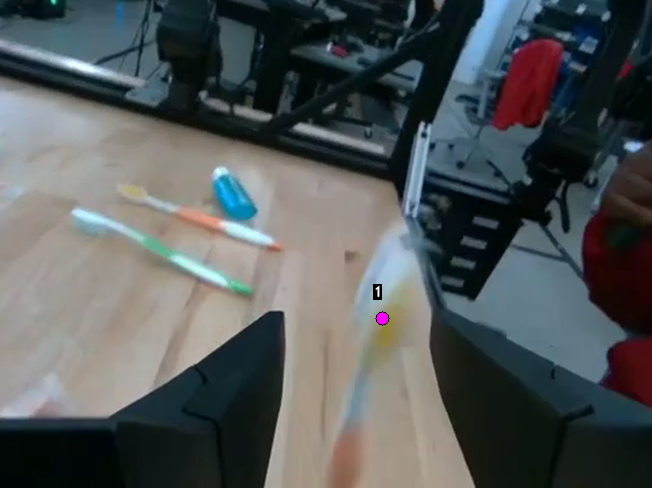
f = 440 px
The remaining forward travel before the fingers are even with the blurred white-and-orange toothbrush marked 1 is 277 mm.
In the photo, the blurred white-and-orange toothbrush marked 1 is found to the right of the gripper.
